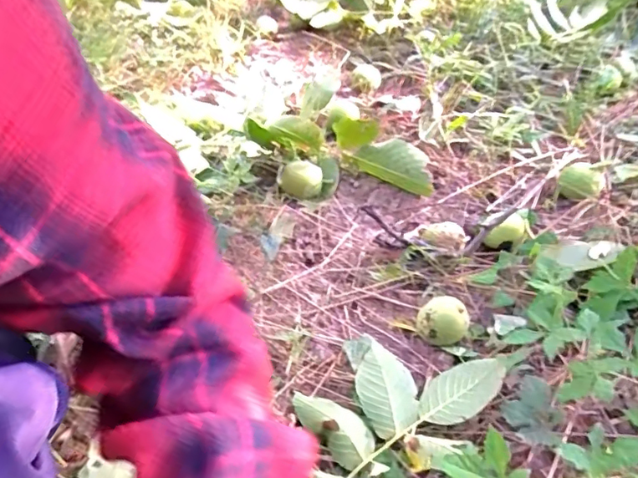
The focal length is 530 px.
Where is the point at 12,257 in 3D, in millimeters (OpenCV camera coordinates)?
(-103, 6, 183)

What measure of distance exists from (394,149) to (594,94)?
15.00 inches

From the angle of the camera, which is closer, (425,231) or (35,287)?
(35,287)

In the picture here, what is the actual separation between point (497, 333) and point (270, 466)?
1.121 feet

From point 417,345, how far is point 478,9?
84.4 cm

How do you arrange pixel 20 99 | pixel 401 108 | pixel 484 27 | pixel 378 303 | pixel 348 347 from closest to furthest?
1. pixel 20 99
2. pixel 348 347
3. pixel 378 303
4. pixel 401 108
5. pixel 484 27

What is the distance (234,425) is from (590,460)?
11.19 inches

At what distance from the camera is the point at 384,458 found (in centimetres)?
45.0

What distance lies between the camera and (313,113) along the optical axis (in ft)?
2.84

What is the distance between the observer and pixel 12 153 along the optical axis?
0.578 feet

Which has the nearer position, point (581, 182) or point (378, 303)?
point (378, 303)

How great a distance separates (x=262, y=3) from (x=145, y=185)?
1.13 meters

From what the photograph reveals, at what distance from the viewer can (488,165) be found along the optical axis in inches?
29.33

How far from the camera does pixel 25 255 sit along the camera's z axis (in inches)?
7.36

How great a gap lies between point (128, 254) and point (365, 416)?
0.32 m

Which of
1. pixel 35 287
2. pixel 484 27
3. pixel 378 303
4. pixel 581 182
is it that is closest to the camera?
pixel 35 287

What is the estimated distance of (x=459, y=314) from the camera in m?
0.52

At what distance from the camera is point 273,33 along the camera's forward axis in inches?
42.30

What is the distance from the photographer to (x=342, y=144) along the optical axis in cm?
77.6

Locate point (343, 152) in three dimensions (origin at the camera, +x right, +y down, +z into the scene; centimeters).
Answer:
(3.6, -12.8, 78.4)

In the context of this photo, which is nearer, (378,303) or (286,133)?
(378,303)

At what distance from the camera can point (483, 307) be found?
59.5 cm

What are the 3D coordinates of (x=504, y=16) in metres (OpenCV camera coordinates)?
(0.363, -0.436, 1.027)
